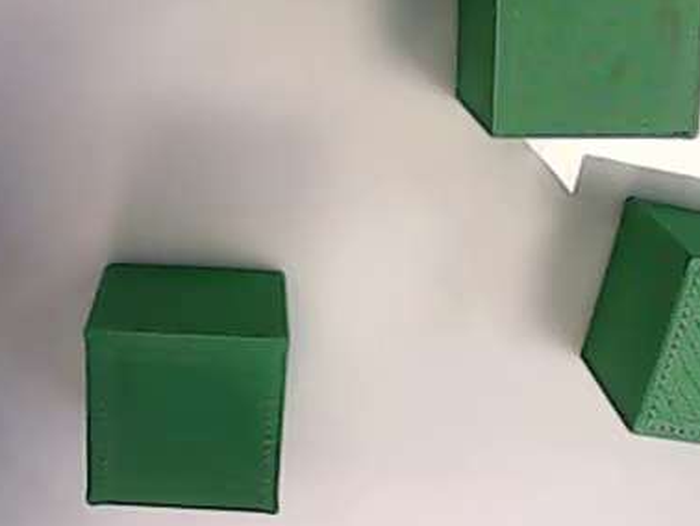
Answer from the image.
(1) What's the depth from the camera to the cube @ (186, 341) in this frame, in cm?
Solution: About 10.6 cm from the camera.
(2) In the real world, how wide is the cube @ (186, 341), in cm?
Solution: Probably around 2.1 cm.
